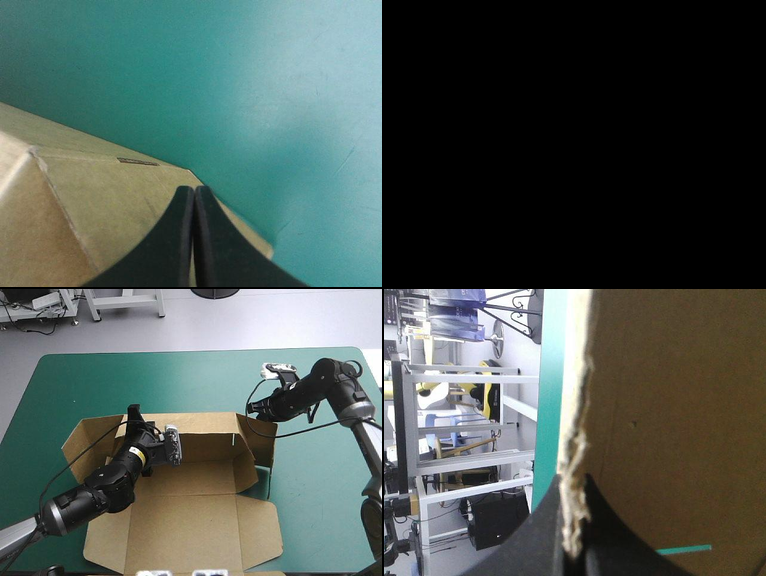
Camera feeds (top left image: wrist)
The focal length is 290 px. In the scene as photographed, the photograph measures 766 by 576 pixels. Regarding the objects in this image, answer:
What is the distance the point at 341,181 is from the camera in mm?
233

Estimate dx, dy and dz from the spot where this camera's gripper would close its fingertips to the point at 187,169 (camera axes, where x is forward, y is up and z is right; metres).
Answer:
(0.160, -0.006, -0.004)

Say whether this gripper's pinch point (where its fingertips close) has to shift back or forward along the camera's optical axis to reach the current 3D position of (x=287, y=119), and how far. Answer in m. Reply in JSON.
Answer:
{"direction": "forward", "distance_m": 0.125}

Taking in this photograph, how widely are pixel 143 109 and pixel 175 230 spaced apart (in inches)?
8.85

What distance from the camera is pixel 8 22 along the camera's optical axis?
366mm

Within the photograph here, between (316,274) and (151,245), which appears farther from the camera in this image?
(316,274)

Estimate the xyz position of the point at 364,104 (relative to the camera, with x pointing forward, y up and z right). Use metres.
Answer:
(0.226, 0.019, 0.133)

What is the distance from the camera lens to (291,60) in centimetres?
24.5

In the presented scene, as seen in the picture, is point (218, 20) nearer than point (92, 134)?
Yes

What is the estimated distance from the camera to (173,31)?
0.284 metres

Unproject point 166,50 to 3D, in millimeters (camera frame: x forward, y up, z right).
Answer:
(288, 77, -23)

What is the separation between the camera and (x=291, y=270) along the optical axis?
0.818 feet

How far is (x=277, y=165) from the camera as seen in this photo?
0.251m

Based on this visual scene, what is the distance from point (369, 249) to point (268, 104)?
0.445 feet

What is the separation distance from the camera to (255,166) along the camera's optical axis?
25.8cm

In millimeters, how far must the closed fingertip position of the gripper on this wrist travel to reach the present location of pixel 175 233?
40

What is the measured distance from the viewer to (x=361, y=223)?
0.751 ft

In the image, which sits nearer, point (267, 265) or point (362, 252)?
point (267, 265)

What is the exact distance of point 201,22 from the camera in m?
0.273

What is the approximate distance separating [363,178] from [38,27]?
14.49 inches

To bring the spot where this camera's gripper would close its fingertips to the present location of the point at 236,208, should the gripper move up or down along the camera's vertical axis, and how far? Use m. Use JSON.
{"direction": "down", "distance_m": 0.039}

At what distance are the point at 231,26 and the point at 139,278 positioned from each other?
0.790ft

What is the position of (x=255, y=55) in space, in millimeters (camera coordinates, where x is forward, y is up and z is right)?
(256, 64, 56)

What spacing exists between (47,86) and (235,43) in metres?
0.223

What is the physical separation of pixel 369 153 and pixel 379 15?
4.07 inches

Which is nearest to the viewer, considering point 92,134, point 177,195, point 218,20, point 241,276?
point 241,276

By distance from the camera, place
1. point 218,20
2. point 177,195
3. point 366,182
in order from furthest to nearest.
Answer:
point 218,20 → point 366,182 → point 177,195
